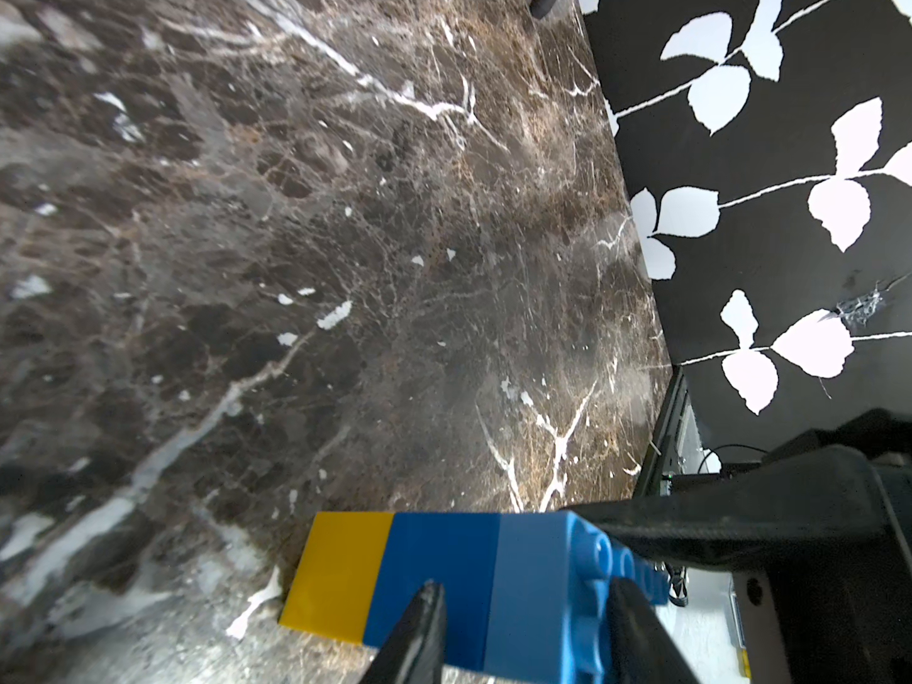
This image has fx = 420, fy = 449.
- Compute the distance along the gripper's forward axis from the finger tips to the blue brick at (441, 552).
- ~13 millimetres.
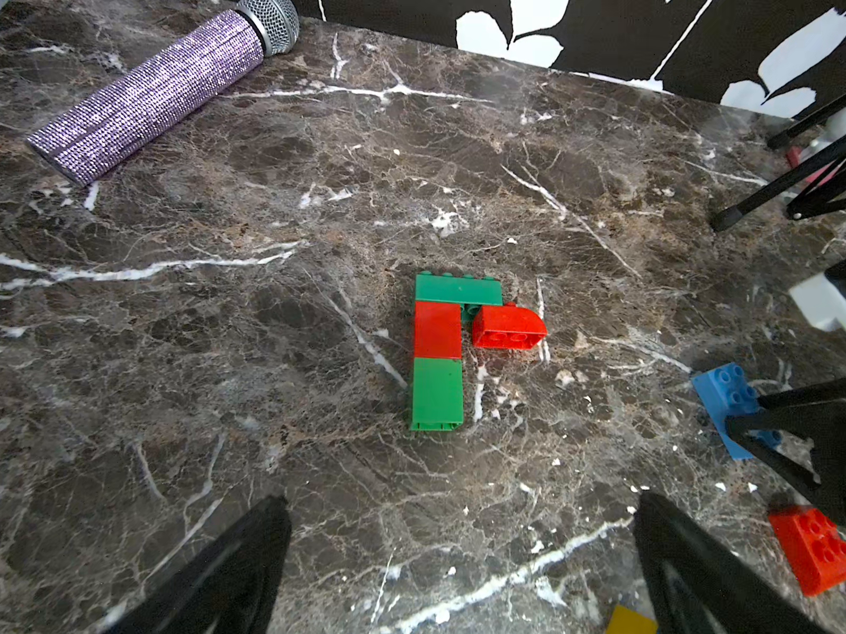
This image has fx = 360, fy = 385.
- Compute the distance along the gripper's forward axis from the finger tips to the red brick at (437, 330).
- ~145 millimetres.
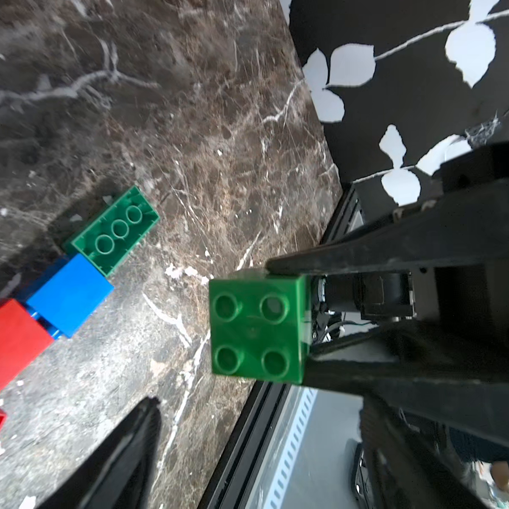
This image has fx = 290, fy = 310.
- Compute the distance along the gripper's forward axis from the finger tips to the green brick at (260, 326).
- ~9 millimetres.
